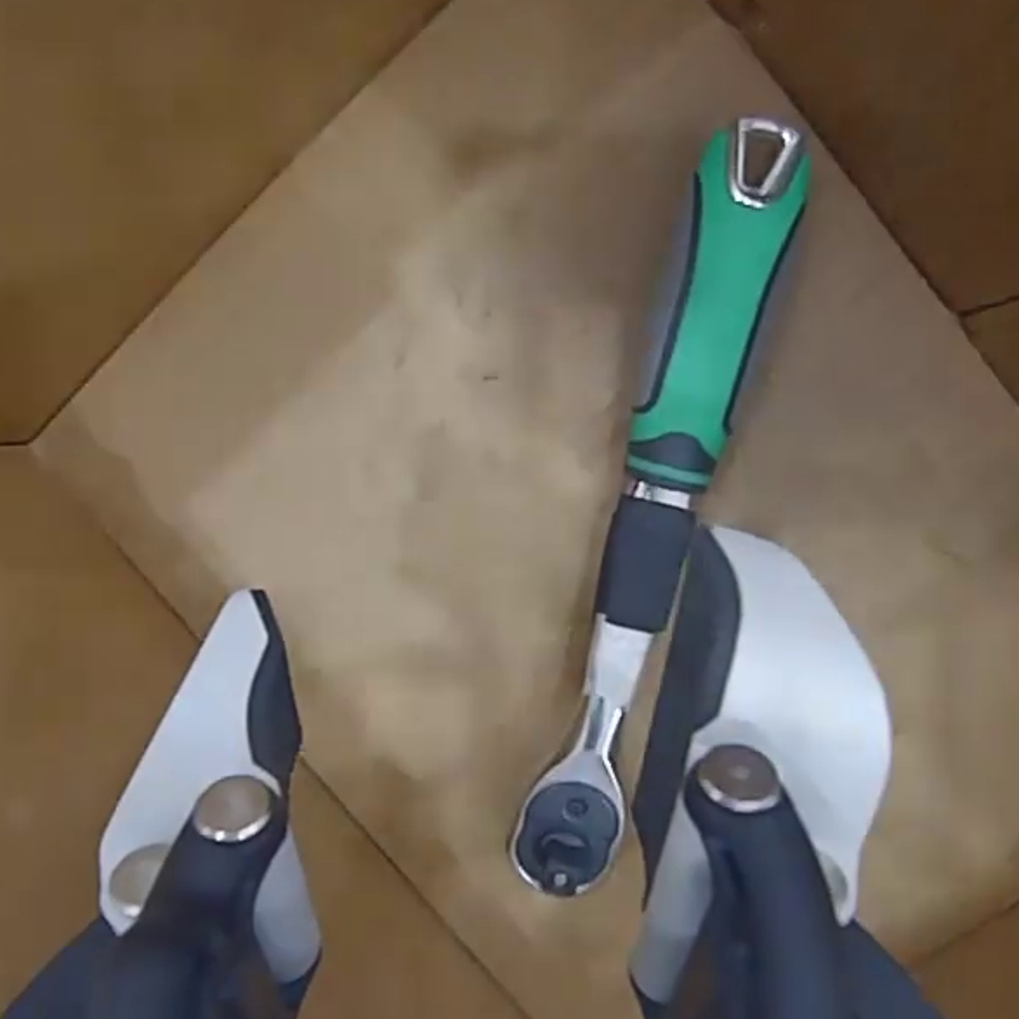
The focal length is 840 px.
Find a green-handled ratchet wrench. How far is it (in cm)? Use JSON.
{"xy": [752, 177], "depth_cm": 18.6}
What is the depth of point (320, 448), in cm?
24.1
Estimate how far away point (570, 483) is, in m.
0.23
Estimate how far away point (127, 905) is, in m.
0.08
